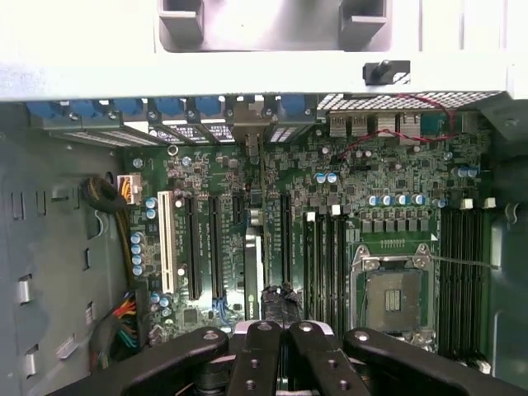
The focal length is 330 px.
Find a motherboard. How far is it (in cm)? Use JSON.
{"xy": [328, 222], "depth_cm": 28.2}
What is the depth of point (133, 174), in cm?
27.6
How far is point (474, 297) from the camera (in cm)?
29.3
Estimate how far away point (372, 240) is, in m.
0.288
